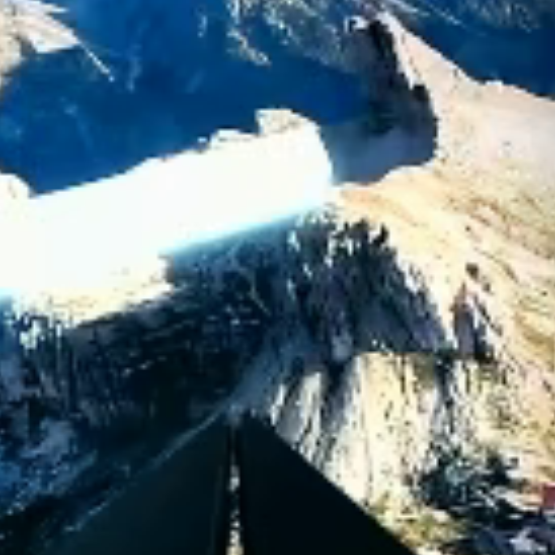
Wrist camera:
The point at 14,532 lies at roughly 460 millimetres from the camera.
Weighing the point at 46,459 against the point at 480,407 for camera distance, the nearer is the point at 46,459.
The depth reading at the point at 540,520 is 539 millimetres.
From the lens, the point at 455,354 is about 572 millimetres away.
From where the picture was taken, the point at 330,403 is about 540 millimetres away.
